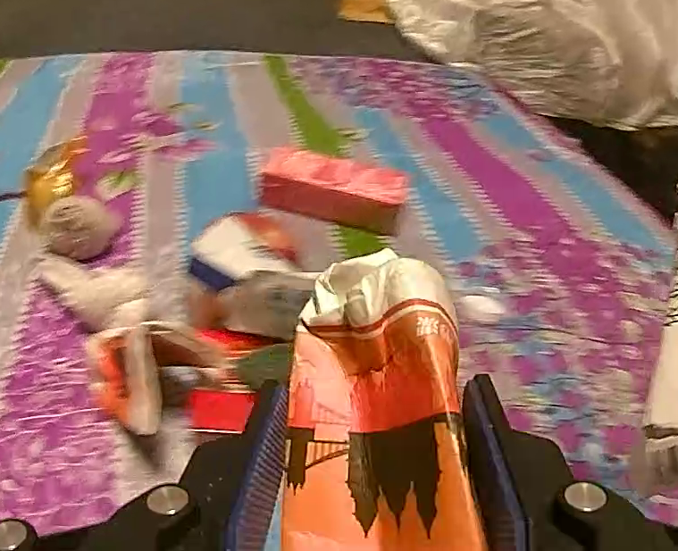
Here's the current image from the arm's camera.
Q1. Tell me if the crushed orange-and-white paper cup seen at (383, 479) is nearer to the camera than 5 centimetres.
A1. no

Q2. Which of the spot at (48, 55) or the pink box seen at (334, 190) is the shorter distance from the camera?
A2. the pink box seen at (334, 190)

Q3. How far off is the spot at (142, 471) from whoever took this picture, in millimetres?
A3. about 266 millimetres

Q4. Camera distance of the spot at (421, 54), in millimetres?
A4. about 1011 millimetres

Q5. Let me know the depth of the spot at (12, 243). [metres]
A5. about 0.390 metres

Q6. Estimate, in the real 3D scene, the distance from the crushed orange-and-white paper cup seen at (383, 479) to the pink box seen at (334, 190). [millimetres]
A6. about 399 millimetres

